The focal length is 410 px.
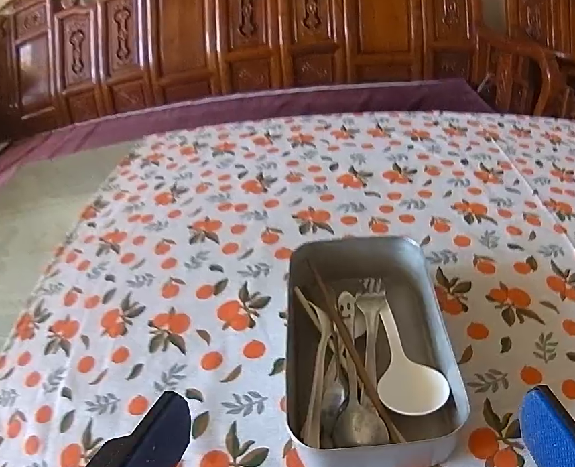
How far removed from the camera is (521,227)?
0.46 metres

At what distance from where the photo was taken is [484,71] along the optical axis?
1.21m

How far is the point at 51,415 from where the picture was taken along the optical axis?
324mm

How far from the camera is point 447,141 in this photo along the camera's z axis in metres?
0.67

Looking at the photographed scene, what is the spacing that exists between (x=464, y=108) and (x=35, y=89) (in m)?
1.68

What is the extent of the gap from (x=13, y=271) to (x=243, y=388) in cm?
43.7

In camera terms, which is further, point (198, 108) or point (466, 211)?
point (198, 108)

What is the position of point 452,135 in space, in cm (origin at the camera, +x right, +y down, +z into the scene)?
(28.9, -18.4, 68.7)

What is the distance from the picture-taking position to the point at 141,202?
61.5cm

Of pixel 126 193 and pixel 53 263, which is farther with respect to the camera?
pixel 126 193

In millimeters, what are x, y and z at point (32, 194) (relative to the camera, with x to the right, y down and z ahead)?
(-528, -92, 730)

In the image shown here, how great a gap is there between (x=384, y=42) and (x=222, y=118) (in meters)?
0.61

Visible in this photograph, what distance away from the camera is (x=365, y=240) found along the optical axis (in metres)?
0.39

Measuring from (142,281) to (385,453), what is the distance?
13.36 inches

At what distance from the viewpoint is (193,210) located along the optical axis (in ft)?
1.88

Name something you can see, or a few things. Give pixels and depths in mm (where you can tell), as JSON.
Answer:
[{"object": "metal spoon", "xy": [361, 425], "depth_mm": 273}, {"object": "white plastic soup spoon", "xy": [411, 384], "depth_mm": 289}, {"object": "metal fork", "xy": [372, 304], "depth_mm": 354}, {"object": "bench", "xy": [7, 157]}, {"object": "rectangular grey metal tin", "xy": [434, 319], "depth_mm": 315}]

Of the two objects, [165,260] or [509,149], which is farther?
[509,149]

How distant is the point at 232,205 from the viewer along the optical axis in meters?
0.57
